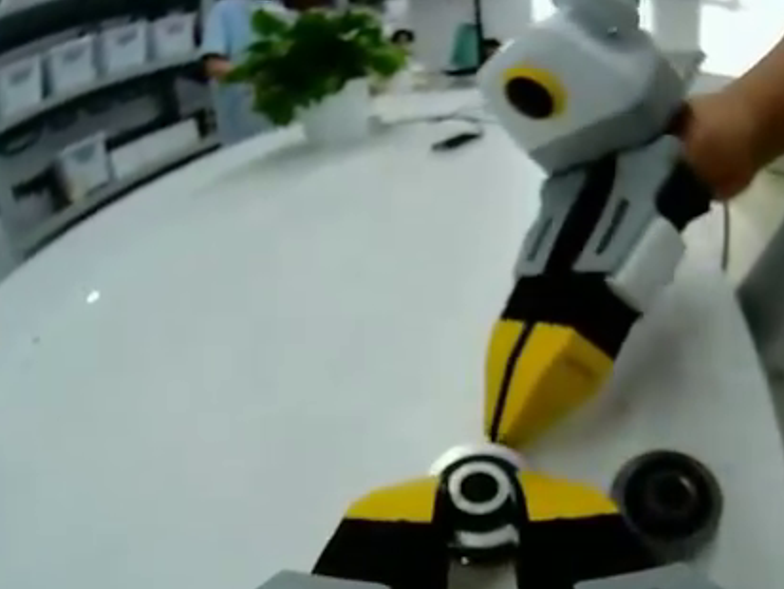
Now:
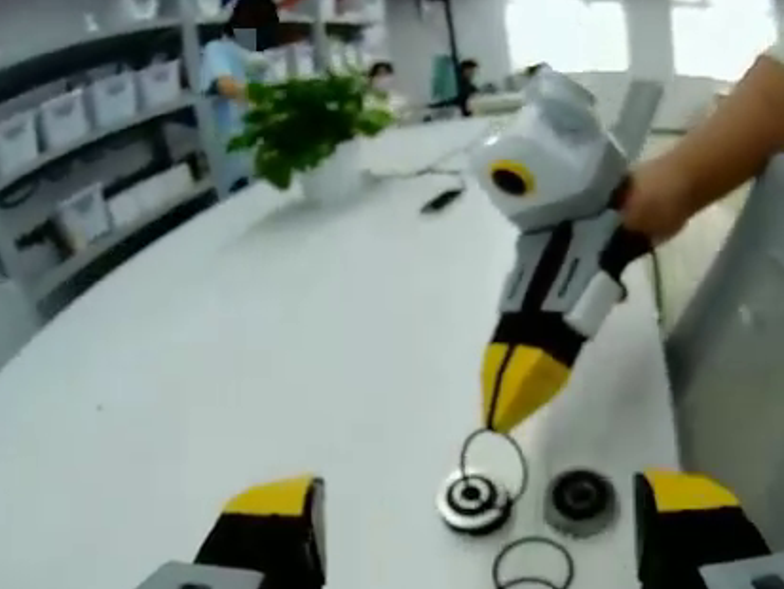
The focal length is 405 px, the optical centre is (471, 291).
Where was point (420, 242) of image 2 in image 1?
[431, 183]
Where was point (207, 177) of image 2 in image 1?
[214, 134]
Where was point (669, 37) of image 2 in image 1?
[697, 33]
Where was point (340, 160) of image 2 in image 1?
[349, 101]
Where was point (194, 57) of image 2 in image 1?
[210, 11]
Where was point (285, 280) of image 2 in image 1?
[269, 210]
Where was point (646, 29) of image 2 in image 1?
[674, 24]
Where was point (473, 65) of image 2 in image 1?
[496, 44]
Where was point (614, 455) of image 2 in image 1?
[699, 435]
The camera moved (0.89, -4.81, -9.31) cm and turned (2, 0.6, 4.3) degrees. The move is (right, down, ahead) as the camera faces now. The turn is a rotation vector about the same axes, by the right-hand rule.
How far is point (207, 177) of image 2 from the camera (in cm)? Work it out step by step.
Same point in image 1: (214, 134)
Lens distortion: too large to triangulate
Estimated depth ≈ 209.8 cm
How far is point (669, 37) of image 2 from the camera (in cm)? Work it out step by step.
Same point in image 1: (697, 33)
Lens distortion: too large to triangulate
Estimated depth ≈ 384.0 cm
